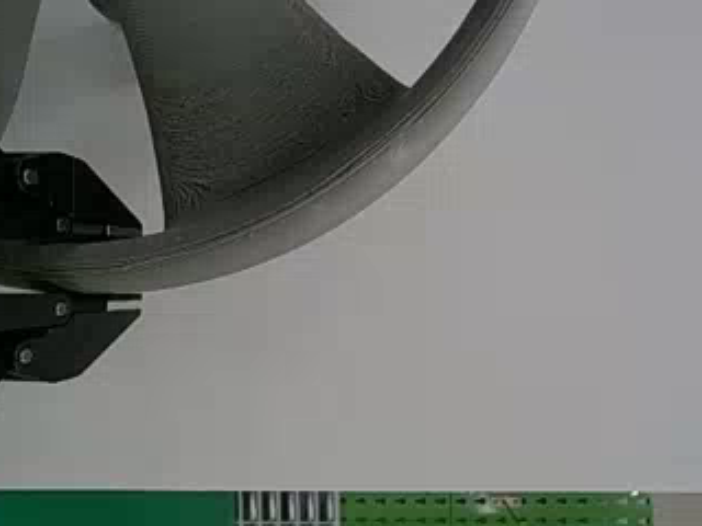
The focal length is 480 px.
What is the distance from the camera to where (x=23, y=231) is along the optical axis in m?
0.114

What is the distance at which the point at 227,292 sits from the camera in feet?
0.955

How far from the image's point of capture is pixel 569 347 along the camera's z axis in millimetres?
290

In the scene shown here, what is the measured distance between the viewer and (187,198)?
14.2 centimetres

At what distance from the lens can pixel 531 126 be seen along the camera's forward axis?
0.934 feet

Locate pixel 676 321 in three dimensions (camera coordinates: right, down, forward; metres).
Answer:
(0.195, 0.035, 0.289)

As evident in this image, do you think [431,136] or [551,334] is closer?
[431,136]

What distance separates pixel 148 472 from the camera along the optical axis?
29.6 cm

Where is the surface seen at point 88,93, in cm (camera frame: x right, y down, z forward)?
(-16.3, -10.6, 28.7)

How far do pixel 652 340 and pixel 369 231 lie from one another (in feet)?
0.599

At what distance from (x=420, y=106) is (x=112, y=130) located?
0.242 m

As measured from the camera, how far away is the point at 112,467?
11.64 inches

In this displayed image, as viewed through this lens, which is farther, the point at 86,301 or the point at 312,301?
the point at 312,301

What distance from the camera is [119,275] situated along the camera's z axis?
12.1 centimetres

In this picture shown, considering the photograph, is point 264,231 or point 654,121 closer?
point 264,231

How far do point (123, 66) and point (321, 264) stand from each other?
17.3cm

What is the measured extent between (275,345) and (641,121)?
256mm

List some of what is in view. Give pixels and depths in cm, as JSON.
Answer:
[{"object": "wheel", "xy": [303, 215], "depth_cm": 11.9}]
